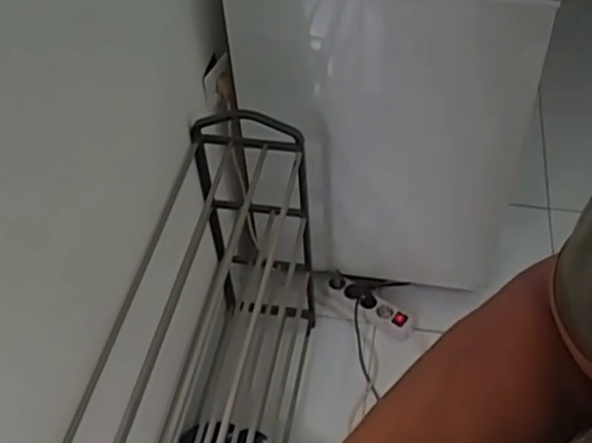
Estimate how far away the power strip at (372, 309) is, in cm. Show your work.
Edge pixels: (321, 289), (413, 328)
Actual size ≈ 22.6 cm
Size in pixels = √((413 - 321)² + (328 - 289)²) = 100 px
Focal length ≈ 690 px
Distance from the camera = focal length × actual size / size in pixels = 690 × 22.6 / 100 = 155.9 cm
